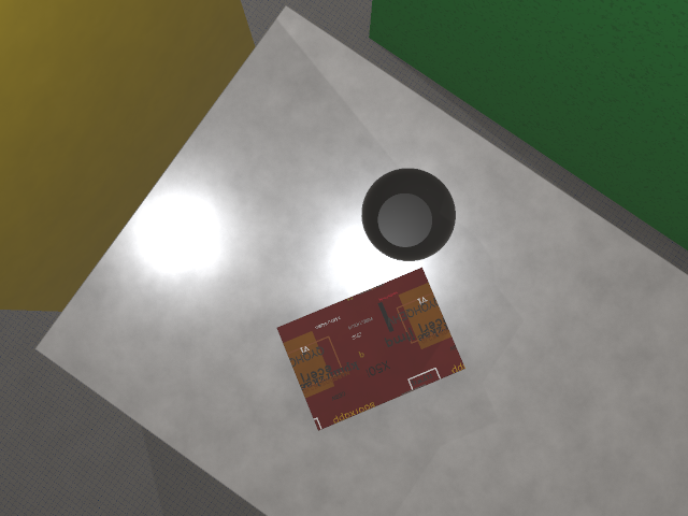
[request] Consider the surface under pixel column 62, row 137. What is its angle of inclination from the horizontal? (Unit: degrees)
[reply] 90
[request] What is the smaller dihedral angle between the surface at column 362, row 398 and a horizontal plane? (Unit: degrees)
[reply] 0
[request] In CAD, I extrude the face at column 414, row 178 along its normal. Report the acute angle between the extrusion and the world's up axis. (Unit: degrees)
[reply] 65
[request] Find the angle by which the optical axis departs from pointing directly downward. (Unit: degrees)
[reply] 5
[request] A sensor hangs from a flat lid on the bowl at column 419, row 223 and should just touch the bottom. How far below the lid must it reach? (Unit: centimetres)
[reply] 6.0
